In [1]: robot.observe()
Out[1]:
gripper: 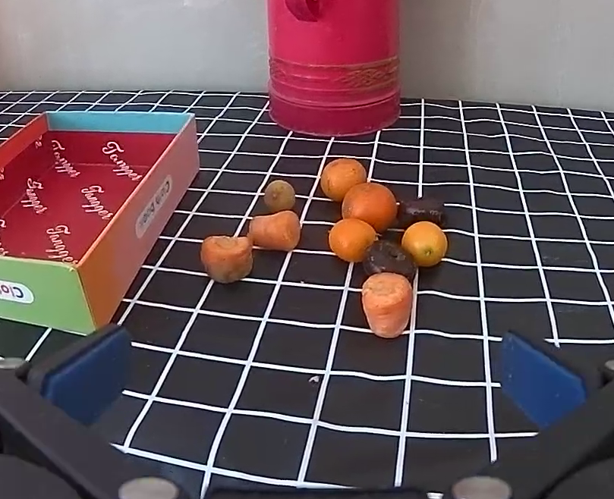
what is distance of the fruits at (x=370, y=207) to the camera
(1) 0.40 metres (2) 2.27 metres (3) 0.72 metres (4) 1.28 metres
1

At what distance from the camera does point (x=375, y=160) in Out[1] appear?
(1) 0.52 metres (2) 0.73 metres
1

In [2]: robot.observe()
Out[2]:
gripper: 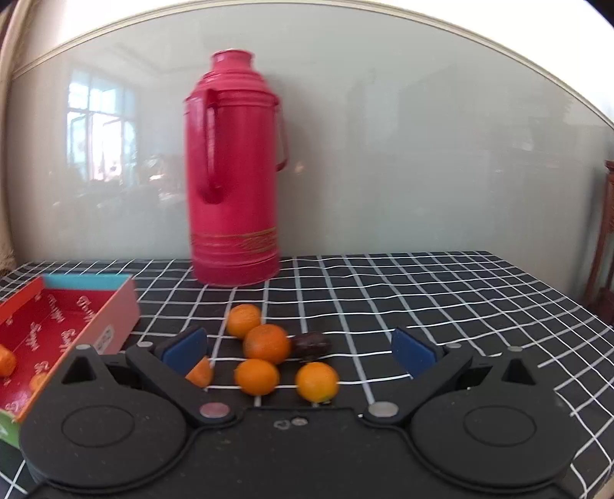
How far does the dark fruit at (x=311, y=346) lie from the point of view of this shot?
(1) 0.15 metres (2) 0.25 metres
2

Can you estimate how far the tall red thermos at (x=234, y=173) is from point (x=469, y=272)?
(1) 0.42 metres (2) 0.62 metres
1

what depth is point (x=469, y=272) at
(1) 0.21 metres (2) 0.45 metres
2

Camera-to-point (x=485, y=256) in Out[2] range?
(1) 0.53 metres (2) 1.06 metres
1

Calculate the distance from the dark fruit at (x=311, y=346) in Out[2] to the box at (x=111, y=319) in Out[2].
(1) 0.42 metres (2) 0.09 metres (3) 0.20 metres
3

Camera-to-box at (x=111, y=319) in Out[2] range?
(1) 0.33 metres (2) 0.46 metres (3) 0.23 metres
3

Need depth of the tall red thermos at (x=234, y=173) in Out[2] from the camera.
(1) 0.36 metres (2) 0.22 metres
1

